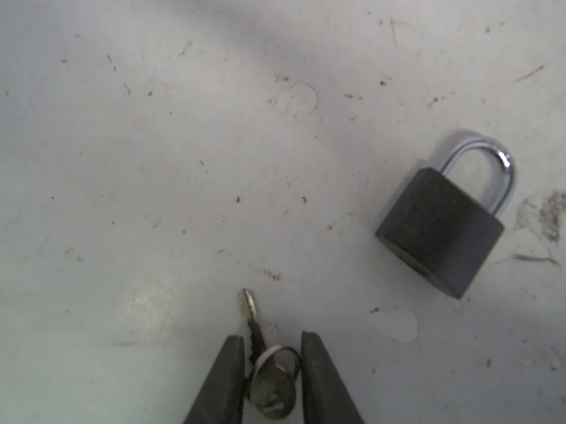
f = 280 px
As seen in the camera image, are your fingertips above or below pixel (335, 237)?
In the camera image, the fingertips are below pixel (335, 237).
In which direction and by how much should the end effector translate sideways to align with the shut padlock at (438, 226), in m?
About 0.056 m to the right.
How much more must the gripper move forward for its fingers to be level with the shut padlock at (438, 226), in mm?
It's 14 mm.
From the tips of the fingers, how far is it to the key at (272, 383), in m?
It's 0.009 m.
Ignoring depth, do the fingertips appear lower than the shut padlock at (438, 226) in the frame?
Yes.
